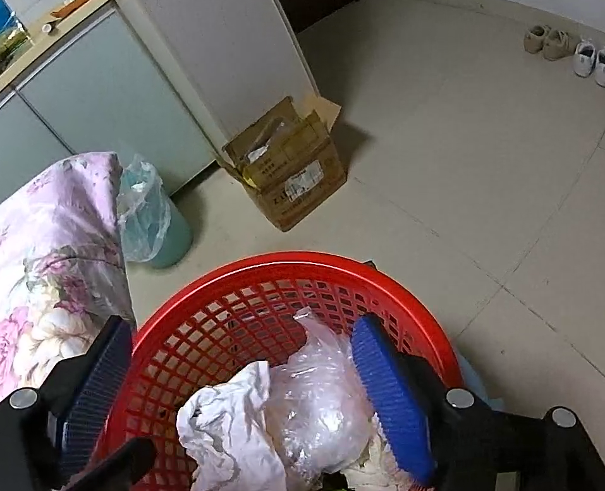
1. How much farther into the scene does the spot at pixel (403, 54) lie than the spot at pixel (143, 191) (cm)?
Approximately 41.5 cm
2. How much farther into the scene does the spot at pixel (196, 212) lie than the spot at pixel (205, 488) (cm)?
Approximately 110.6 cm
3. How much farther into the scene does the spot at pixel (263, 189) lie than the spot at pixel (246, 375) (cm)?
Approximately 77.6 cm
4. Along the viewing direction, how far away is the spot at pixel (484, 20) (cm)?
Approximately 142.0 cm
